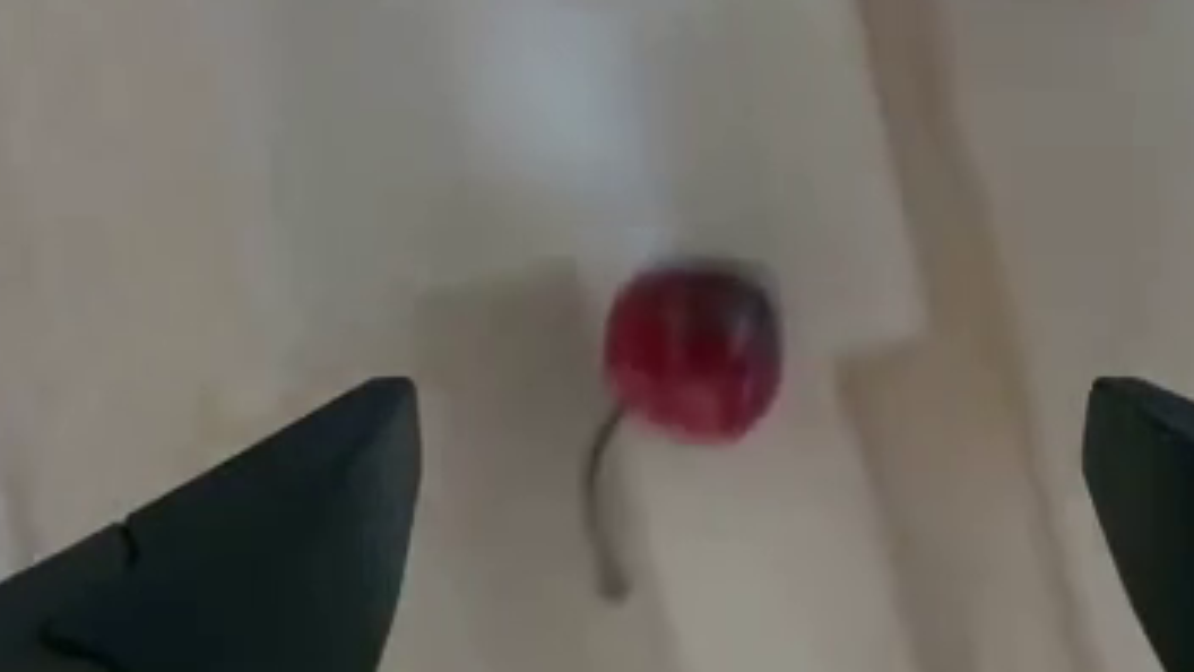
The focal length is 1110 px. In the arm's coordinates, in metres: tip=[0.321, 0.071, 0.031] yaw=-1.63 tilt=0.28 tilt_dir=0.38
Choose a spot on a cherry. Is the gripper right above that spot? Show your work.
Cherry: pixel (693, 351)
Going straight down, the gripper lands at: (797, 352)
Error right in the picture ~ -0.012 m
Error up in the picture ~ 0.002 m
Picture right, in the arm's axes = (cos(yaw), sin(yaw)) = (cos(-1.63), sin(-1.63)) = (-0.059, -0.998)
Picture up, in the arm's axes = (-sin(yaw), cos(yaw)) = (0.998, -0.059)
Move = error right * picture right + error up * picture up = -0.012 * (-0.059, -0.998) + 0.002 * (0.998, -0.059) = (0.003, 0.012) m
Goal = tip + move = (0.321, 0.071) + (0.003, 0.012) = (0.324, 0.083) m
Distance to move = sqrt(0.003**2 + 0.012**2) = 0.012 m
Lined up (within 0.02 m)? 0.012 < 0.02, so yes
